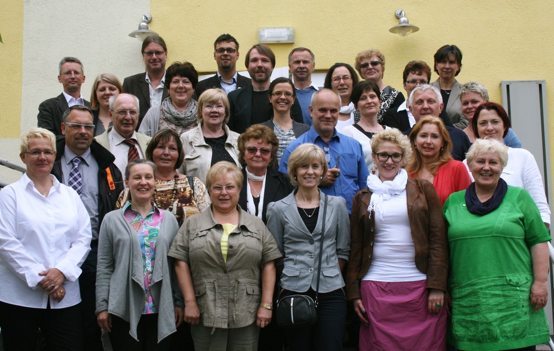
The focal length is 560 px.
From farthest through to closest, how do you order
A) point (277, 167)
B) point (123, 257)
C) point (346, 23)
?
1. point (346, 23)
2. point (277, 167)
3. point (123, 257)

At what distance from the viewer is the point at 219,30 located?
25.9 feet

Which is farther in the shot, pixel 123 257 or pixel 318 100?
pixel 318 100

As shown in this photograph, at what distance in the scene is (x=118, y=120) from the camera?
196 inches

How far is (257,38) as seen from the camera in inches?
310

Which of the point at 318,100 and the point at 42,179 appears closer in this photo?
the point at 42,179

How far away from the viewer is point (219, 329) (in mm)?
3873

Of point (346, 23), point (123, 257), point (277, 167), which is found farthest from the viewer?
point (346, 23)

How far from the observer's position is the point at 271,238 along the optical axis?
404cm

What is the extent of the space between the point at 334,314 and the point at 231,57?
11.6 feet

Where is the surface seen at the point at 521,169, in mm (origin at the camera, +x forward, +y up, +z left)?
(4352, 44, -1901)

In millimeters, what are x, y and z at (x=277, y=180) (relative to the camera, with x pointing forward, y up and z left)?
(4582, -42, -7)

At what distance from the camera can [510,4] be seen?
25.3 ft

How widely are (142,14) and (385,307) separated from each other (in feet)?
19.4

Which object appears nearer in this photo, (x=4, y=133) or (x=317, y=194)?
(x=317, y=194)

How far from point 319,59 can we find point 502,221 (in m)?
4.57

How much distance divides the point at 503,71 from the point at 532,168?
376 centimetres

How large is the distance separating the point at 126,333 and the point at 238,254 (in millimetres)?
956

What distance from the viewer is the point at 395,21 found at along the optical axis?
25.6ft

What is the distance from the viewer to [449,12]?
777 centimetres

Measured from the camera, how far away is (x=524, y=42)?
767 centimetres

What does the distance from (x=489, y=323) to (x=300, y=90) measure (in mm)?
3389

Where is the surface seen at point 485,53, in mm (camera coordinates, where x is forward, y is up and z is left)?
(7680, 1676, -2857)
